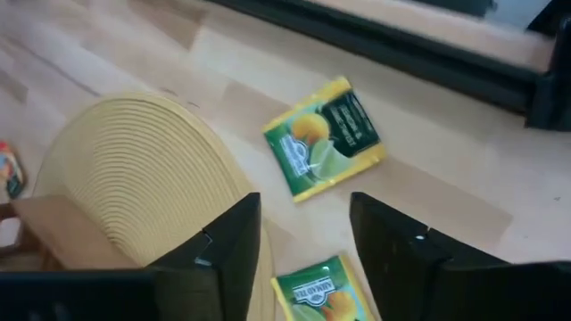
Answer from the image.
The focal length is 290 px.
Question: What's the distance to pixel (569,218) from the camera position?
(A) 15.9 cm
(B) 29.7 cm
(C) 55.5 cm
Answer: (A) 15.9 cm

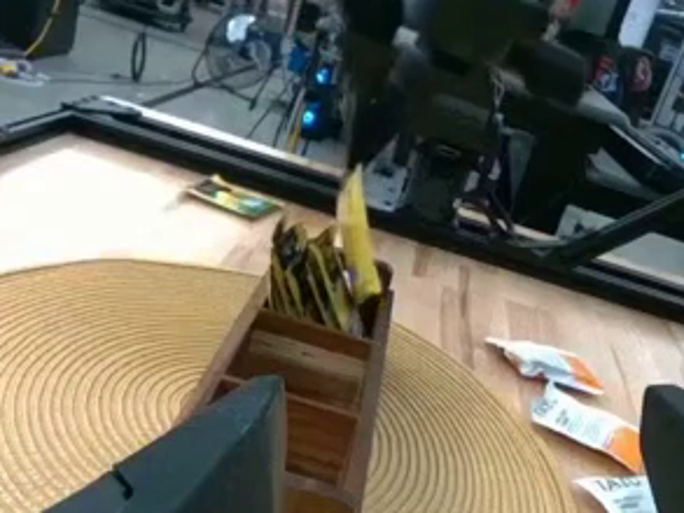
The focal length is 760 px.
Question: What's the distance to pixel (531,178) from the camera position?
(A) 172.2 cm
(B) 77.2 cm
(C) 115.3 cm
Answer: (C) 115.3 cm

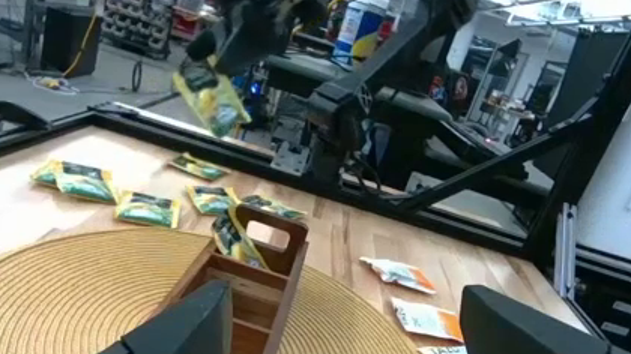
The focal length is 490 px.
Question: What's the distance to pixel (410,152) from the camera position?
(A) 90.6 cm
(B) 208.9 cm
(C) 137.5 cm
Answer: (A) 90.6 cm

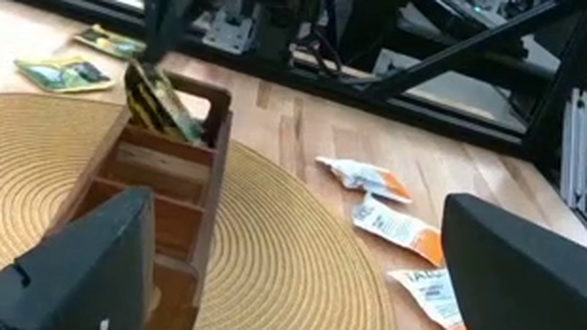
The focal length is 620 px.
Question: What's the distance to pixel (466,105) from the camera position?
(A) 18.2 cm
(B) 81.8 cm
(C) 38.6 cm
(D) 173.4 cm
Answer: (B) 81.8 cm

